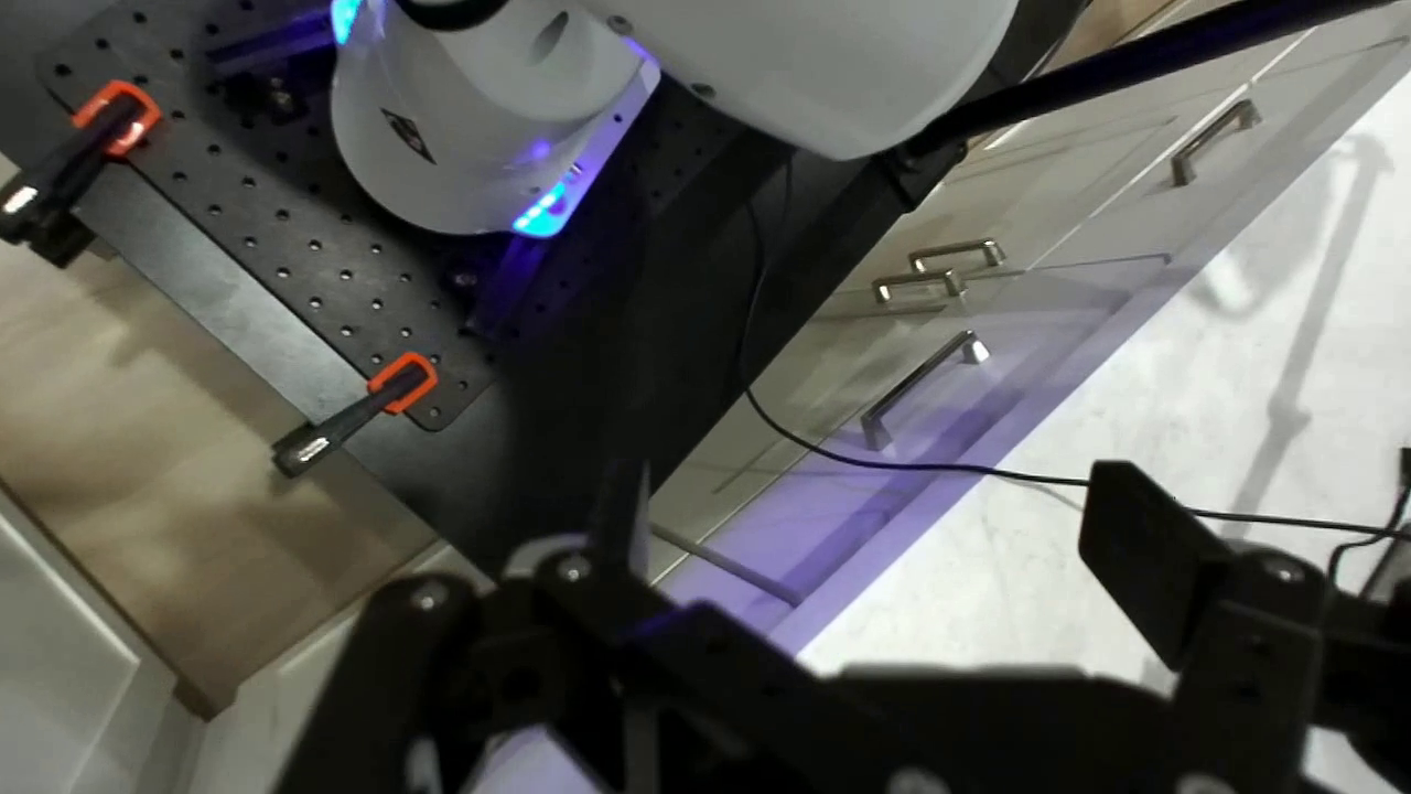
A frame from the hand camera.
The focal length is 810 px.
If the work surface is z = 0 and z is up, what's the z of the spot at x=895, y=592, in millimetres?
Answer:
It's 189 millimeters up.
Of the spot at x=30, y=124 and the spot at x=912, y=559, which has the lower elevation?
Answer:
The spot at x=30, y=124 is lower.
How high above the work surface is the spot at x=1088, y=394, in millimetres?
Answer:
Its height is 190 millimeters.
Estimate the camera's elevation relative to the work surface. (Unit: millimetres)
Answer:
It's 585 millimeters up.
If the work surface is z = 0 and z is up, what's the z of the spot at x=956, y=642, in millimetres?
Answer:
It's 188 millimeters up.
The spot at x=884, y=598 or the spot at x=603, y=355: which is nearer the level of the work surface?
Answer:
The spot at x=603, y=355 is lower.
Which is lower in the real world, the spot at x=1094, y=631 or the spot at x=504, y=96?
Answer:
It's the spot at x=1094, y=631.
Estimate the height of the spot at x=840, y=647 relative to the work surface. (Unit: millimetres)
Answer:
It's 189 millimeters up.
